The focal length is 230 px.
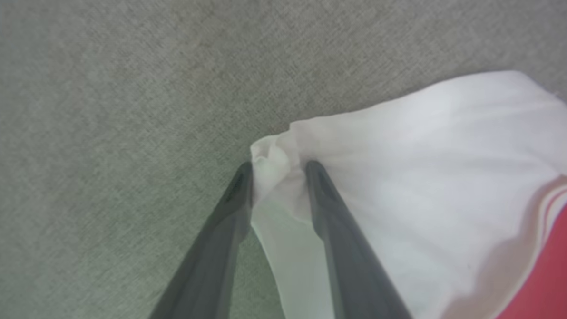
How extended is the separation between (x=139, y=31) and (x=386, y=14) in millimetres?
84

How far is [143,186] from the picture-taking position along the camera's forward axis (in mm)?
88

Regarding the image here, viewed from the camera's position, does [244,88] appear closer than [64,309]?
Yes

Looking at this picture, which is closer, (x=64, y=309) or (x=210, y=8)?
(x=210, y=8)

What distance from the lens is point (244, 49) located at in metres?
0.077

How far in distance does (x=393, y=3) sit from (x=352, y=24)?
0.052ft

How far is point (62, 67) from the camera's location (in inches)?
3.08

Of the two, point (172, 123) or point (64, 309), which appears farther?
point (64, 309)

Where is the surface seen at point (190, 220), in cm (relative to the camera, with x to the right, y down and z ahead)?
(-3.6, 2.4, 9.4)

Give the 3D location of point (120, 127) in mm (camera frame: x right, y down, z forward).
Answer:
(-57, -11, 82)

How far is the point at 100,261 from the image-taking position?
0.317 feet

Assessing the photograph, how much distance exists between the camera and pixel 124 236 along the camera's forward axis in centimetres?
9.4

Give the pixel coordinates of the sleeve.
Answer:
[415, 178]

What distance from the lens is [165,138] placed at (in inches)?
3.28

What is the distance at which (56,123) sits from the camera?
0.272 ft

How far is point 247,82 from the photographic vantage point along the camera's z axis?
0.267 feet

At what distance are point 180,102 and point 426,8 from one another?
94 mm
